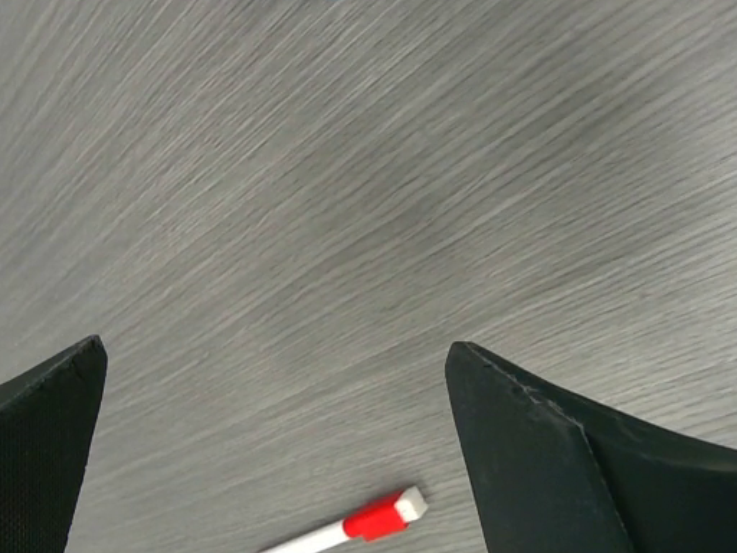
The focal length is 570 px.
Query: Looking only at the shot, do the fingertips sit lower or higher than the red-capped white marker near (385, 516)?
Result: higher
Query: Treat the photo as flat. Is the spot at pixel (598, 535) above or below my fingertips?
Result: below
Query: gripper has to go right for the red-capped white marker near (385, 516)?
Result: yep
